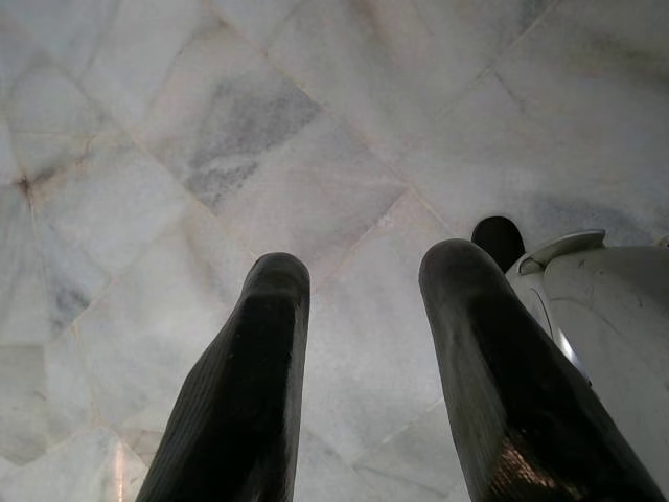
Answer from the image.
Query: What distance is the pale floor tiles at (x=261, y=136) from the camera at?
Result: Around 65.6 cm.
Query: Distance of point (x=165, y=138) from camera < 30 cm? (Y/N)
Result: N.
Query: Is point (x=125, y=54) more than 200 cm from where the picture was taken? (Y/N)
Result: N.
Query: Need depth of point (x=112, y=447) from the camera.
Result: Around 78.2 cm.
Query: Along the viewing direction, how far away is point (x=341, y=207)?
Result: Around 63.7 cm.
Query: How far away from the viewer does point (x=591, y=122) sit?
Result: Around 55.7 cm.
